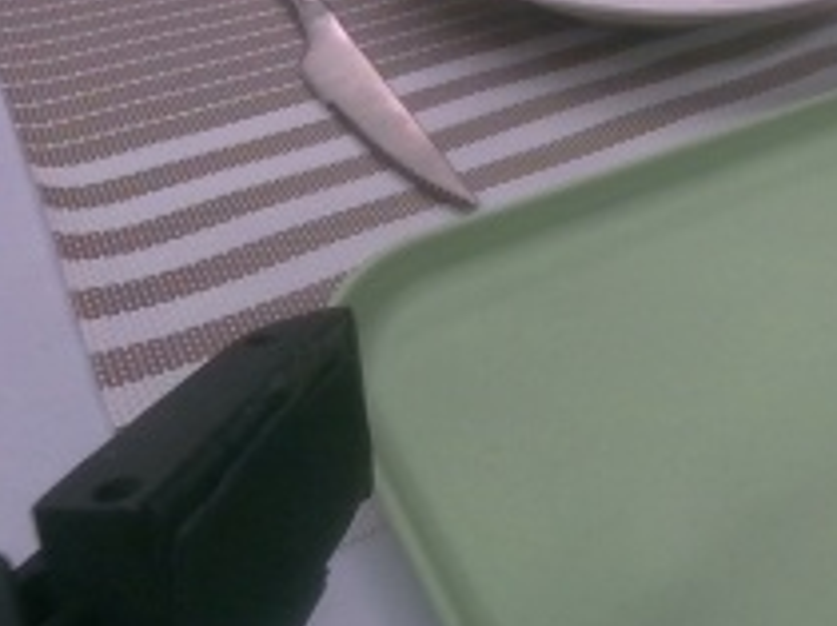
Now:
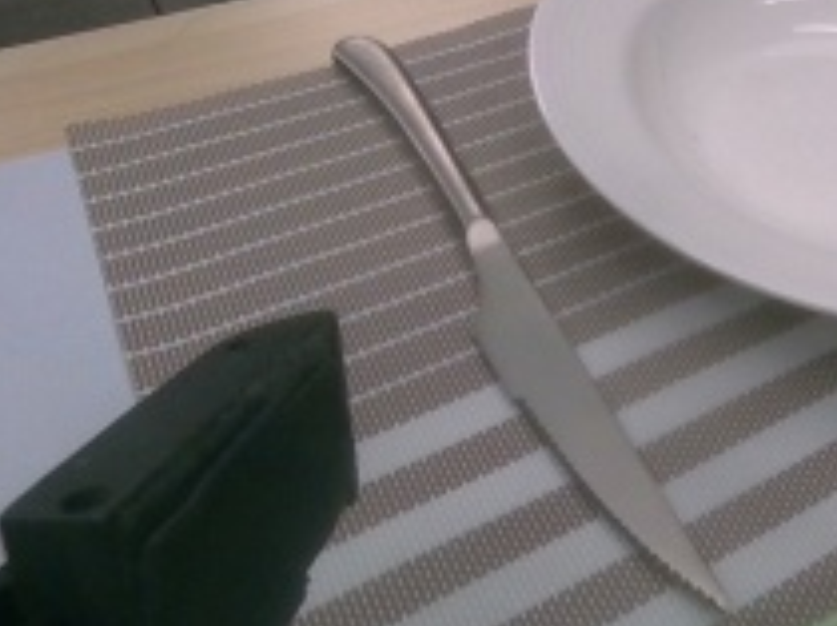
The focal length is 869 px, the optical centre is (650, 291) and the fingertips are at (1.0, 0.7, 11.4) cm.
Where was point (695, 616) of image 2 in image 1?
[455, 218]
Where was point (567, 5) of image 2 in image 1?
out of view
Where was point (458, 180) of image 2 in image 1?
out of view
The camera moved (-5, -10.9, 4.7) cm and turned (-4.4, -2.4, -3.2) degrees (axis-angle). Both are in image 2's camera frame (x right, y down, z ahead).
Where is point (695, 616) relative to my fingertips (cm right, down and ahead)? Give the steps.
Match in image 1: (455, 218)
Lens distortion: small
With the camera's turn undone = (455, 218) rotated by (4.4, 2.4, 3.2) degrees = (497, 141)
Parallax in y = 141 − 616 = -475 px
Pixels from centre = 141 − 291 = -150 px
Depth = (focal length × move down − pixels from centre × move ahead) ÷ parallax = (869 × (-10.9) − (-150) × 4.7) ÷ (-475) = (-9472.1 − (-705)) ÷ (-475) = -8767.1 ÷ (-475) = 18.5 cm
Right of the camera = (x − centre x) × depth ÷ focal length = (695 − 650) × 18.5 ÷ 869 = 1.0 cm
Down from the camera = (y − centre y) × depth ÷ focal length = (616 − 291) × 18.5 ÷ 869 = 6.9 cm
From the fingertips = (right, down, depth) − fingertips = (1.0, 6.9, 18.5) − (1.0, 0.7, 11.4) = (0.0, 6.2, 7.1) cm
If I closed now, would that point be between the fingertips? no
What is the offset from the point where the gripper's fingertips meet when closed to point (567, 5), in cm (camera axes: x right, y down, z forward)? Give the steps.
Match in image 1: out of view, so can't triangulate
Depth ≈ 27.2 cm
Right of the camera = (x − centre x) × depth ÷ focal length = (567 − 650) × 27.2 ÷ 869 = -2.6 cm
Down from the camera = (y − centre y) × depth ÷ focal length = (5 − 291) × 27.2 ÷ 869 = -9.0 cm
From the fingertips = (right, down, depth) − fingertips = (-2.6, -9.0, 27.2) − (1.0, 0.7, 11.4) = (-3.6, -9.7, 15.8) cm
If I closed now, would that point be between the fingertips? no
